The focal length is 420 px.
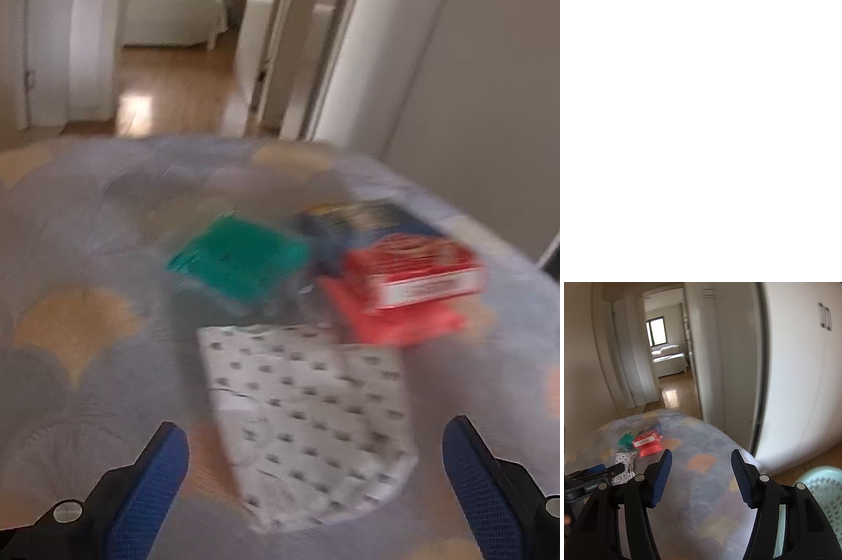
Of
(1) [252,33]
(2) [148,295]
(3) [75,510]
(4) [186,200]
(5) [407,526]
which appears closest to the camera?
(3) [75,510]

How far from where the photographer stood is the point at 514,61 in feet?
1.685

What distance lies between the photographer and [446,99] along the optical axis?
0.703 m

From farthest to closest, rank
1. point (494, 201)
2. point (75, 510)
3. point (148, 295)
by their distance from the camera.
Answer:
point (494, 201), point (148, 295), point (75, 510)

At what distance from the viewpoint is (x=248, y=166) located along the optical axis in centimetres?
27.3

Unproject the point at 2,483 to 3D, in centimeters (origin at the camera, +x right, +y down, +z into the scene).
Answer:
(-10.6, 7.1, 11.6)

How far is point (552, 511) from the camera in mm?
62

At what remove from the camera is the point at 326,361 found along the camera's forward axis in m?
0.166

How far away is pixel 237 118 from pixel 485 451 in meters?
2.312

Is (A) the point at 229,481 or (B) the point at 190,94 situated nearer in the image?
(A) the point at 229,481

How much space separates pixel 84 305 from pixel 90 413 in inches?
2.16

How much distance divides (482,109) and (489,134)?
0.056m

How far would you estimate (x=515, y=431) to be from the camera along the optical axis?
0.561 feet

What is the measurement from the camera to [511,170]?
1.762 feet

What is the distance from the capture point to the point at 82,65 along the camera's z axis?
1.697 m

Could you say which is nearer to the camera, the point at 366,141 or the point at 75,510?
the point at 75,510

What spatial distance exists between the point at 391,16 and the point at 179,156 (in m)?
0.692

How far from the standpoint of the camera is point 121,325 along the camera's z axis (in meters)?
0.176

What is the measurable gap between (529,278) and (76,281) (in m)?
0.283

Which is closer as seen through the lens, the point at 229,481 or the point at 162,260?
the point at 229,481

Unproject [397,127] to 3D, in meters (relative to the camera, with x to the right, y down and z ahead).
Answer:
(0.262, -0.355, 0.891)

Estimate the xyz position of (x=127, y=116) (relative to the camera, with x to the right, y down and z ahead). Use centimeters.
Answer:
(-82.8, -88.6, 202.1)

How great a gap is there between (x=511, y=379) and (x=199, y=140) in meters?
0.255
